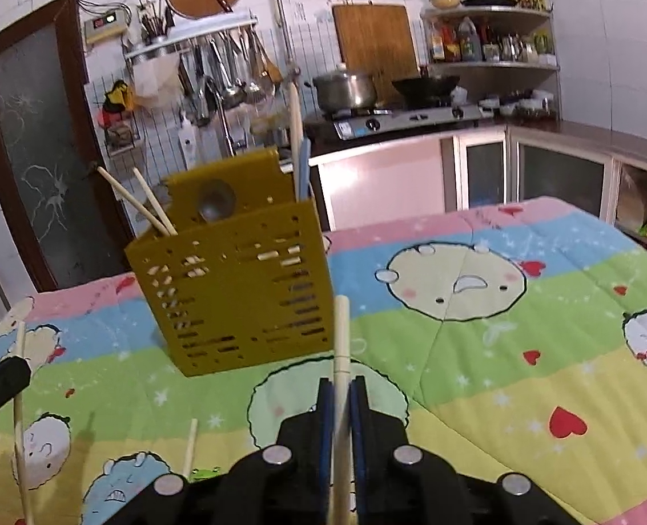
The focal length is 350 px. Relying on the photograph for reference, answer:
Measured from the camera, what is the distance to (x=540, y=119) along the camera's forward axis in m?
1.471

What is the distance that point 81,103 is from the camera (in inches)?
47.35

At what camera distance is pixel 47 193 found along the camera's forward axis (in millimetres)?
1293

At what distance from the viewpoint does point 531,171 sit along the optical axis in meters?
1.336

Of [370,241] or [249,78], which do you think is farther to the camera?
[249,78]

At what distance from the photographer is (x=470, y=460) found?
170 millimetres

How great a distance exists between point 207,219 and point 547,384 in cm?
30.0

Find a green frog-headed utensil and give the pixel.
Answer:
[207, 473]

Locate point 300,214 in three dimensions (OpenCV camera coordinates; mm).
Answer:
(-16, -34, 245)

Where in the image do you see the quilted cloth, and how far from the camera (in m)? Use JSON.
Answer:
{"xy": [538, 331], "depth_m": 0.241}

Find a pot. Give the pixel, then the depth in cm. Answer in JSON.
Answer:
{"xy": [344, 92], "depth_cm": 125.6}

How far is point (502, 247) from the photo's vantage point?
364 mm

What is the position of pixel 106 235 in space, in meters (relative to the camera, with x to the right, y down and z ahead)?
(-1.059, -0.154, 1.485)

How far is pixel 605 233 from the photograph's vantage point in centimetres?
32.7

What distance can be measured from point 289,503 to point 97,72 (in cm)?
176.7

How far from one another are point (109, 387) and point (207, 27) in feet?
5.051

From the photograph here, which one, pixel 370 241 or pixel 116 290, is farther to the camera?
pixel 116 290

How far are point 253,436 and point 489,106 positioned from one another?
6.737 ft

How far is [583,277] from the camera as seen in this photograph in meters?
0.281

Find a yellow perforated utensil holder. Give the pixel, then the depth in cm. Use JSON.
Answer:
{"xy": [236, 297], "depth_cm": 26.5}

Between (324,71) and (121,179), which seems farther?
(324,71)
